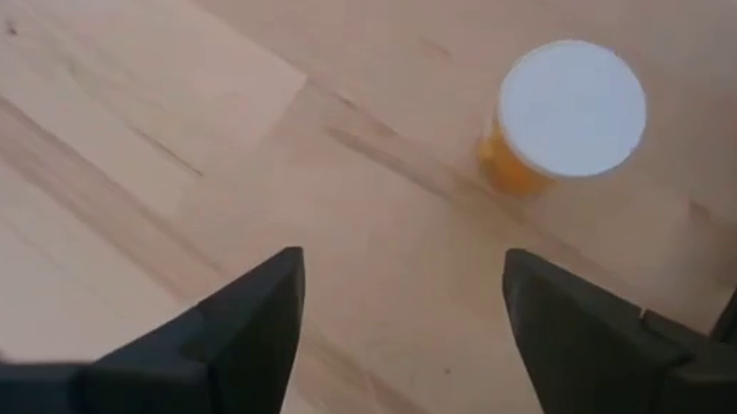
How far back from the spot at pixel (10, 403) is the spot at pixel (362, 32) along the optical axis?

about 17.9 centimeters

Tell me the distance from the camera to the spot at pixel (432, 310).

about 19.4 centimeters

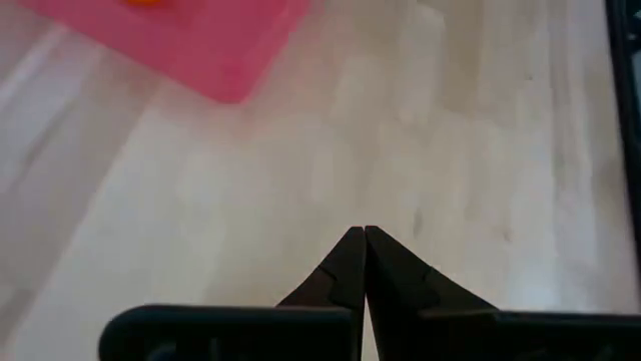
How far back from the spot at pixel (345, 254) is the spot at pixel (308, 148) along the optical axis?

about 20.6 centimeters

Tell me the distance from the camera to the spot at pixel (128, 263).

about 22.0 centimeters

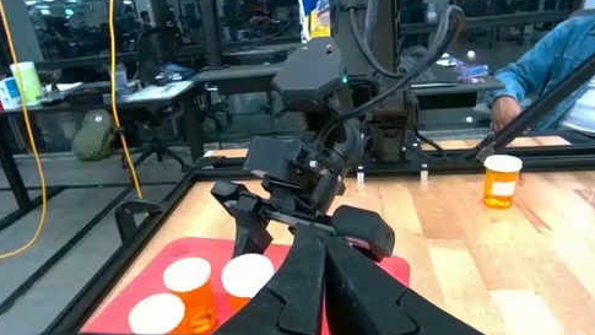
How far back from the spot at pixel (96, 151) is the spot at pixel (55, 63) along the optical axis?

about 49.1 centimeters

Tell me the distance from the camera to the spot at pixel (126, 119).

about 213.5 centimeters

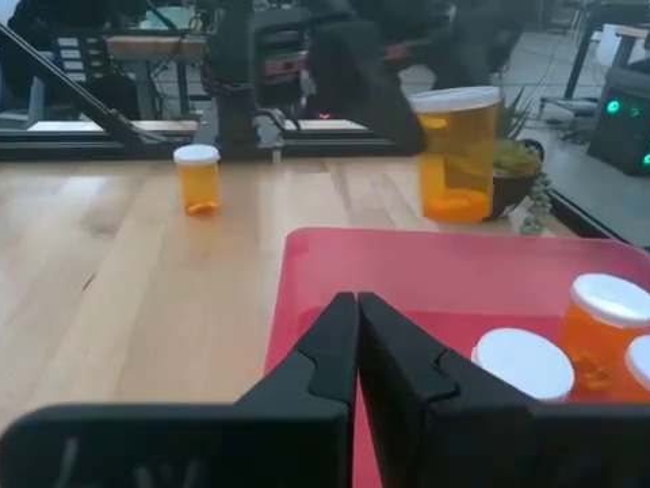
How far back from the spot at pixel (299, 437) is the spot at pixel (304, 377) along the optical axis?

about 3.1 centimeters

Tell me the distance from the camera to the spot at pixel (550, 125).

about 368.2 centimeters

